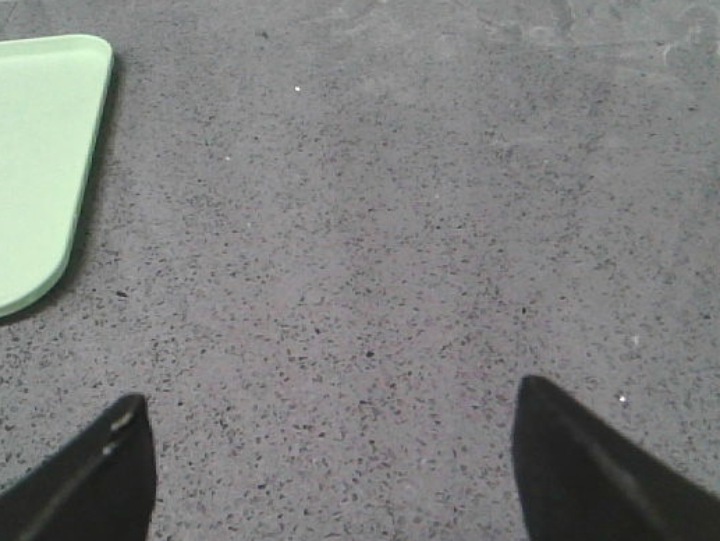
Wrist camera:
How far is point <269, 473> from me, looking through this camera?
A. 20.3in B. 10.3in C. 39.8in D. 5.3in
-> B
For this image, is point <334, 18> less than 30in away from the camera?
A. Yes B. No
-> A
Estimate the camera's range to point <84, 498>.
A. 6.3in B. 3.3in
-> B
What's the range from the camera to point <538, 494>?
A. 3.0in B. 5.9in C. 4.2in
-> C
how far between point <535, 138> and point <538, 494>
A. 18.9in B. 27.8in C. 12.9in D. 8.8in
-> C
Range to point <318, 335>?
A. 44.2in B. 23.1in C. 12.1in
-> C
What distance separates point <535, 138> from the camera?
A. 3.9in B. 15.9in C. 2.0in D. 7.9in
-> B
